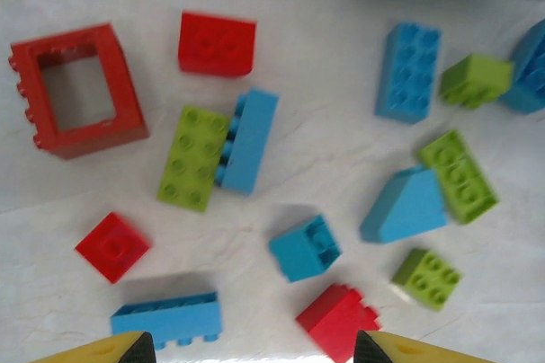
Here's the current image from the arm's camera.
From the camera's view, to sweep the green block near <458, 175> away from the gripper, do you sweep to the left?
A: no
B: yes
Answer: A
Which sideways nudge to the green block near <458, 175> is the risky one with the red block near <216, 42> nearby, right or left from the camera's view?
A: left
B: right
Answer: A
